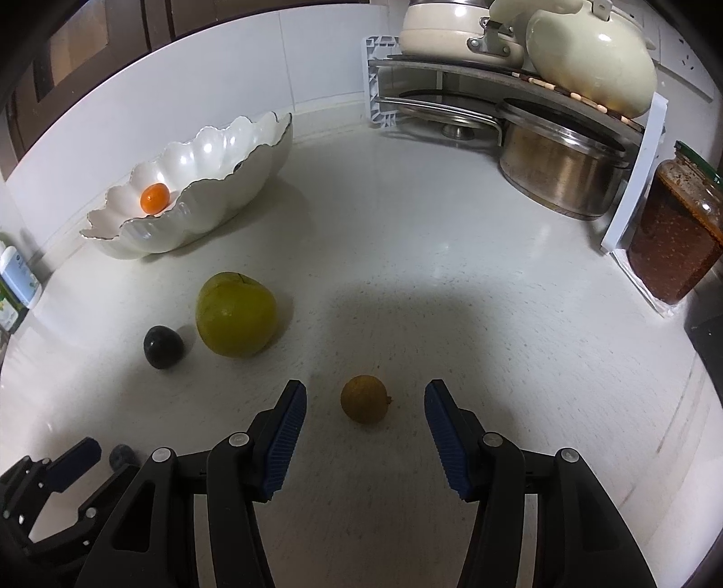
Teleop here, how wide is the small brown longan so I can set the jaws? Roughly 2.3 centimeters
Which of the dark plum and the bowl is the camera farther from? The bowl
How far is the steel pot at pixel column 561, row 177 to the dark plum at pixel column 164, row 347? Roughly 36.5 centimeters
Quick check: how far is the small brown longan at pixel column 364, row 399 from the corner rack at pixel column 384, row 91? Roughly 47.0 centimeters
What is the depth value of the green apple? Roughly 12.8 centimeters
